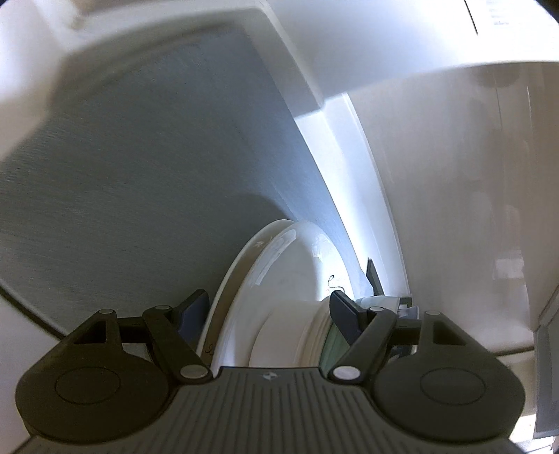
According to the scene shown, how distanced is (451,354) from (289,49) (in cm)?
31.1

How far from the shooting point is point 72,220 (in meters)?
0.09

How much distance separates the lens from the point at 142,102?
0.12 m

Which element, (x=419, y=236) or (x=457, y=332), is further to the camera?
(x=419, y=236)

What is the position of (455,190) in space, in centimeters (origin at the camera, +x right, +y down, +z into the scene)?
(39.5, -8.8, 45.2)

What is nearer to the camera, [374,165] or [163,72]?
[163,72]

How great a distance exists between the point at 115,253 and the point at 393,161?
50.6 centimetres

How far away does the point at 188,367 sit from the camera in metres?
0.06

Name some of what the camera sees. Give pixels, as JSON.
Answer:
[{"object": "bowls", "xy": [314, 328]}]

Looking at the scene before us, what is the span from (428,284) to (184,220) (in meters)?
0.81

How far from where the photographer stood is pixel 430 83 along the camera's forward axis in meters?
0.32

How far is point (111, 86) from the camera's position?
0.325ft

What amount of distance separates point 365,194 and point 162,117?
0.42 metres

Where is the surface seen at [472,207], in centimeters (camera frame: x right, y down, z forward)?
(45.5, -5.5, 45.7)

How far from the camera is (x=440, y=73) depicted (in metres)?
0.30

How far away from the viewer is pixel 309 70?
0.26 meters

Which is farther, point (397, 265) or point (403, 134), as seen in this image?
point (397, 265)

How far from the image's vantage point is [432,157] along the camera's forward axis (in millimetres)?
425
